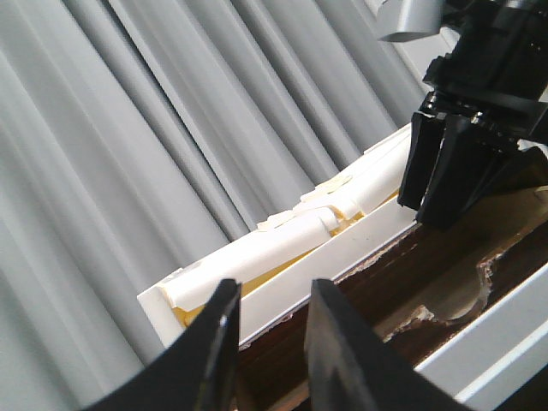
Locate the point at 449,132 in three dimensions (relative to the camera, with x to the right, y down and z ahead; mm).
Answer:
(113, -36, 274)

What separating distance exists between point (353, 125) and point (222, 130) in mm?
322

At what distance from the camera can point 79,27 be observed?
0.85m

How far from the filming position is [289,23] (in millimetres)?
1016

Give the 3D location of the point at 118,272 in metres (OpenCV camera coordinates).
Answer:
(-0.294, 0.159, 0.802)

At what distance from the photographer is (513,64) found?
25.4 centimetres

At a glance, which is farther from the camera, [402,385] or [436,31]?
[436,31]

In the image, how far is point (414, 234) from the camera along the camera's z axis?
33.4 cm

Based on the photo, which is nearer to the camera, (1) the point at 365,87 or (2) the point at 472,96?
(2) the point at 472,96

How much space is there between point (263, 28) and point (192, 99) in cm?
24.4

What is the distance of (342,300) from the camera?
10.0cm

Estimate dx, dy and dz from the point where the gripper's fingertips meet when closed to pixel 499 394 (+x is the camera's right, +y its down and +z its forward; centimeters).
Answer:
(10.5, 6.2, 8.1)

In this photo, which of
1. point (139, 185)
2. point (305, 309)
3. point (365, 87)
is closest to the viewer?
point (305, 309)

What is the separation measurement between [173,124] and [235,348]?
0.80 meters

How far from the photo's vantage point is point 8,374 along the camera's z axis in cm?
70.6

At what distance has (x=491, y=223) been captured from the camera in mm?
382

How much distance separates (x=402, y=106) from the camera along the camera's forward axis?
3.503 feet

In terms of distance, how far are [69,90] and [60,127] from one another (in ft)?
0.30

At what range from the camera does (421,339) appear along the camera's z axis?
0.744ft

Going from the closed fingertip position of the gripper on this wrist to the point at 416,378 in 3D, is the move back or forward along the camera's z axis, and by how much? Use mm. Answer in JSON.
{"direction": "back", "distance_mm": 45}

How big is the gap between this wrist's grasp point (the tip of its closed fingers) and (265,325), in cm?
20.6

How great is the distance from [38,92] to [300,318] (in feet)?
2.49

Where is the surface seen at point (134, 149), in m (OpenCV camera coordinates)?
(-0.279, -0.078, 0.847)

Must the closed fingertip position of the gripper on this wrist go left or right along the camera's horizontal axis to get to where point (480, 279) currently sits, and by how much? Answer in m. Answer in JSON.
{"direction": "right", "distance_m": 0.116}

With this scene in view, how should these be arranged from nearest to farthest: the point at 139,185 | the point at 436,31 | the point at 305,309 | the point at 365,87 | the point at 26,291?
the point at 436,31
the point at 305,309
the point at 26,291
the point at 139,185
the point at 365,87

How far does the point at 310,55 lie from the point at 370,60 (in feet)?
0.53

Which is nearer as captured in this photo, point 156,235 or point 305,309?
point 305,309
